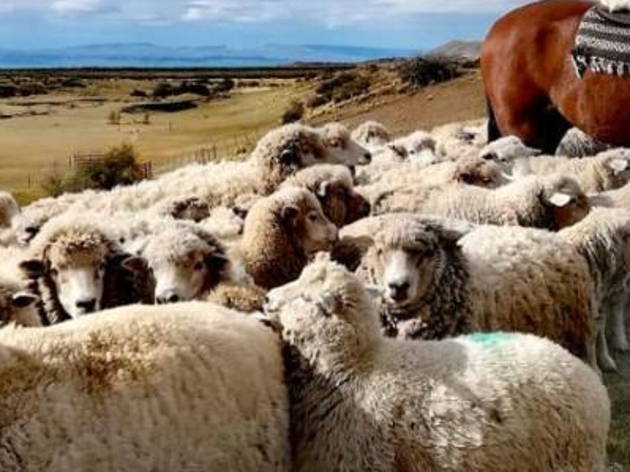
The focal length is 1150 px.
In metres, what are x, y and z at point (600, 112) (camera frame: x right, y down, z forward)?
(3.20, -1.39, 12.91)

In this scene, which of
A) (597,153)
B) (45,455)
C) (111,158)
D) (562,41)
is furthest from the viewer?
(111,158)

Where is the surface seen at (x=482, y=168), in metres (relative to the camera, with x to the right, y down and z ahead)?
(1.86, -0.77, 12.84)

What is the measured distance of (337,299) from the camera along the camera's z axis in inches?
267

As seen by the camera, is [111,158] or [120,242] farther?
[111,158]

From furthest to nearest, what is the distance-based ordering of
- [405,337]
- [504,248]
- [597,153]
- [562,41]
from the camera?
[597,153], [562,41], [504,248], [405,337]

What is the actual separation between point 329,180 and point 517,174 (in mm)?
3714

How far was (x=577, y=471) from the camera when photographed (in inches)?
256

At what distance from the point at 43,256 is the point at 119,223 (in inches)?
62.9

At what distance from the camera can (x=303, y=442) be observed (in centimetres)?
685

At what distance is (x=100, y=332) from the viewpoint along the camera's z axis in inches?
270

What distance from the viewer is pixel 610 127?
12894 mm

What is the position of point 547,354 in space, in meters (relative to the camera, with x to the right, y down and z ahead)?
(1.33, 0.67, 6.68)

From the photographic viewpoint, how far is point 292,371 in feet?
23.0

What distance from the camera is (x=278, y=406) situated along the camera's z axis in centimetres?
684

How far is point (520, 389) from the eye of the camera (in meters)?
6.38

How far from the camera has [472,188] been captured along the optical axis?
12.0 meters

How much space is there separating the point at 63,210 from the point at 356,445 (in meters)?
7.11

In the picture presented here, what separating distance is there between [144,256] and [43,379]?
2.20m

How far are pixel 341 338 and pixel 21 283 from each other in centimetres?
289

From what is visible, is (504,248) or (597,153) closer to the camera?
(504,248)

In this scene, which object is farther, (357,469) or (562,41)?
(562,41)

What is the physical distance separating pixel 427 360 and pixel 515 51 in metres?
8.33
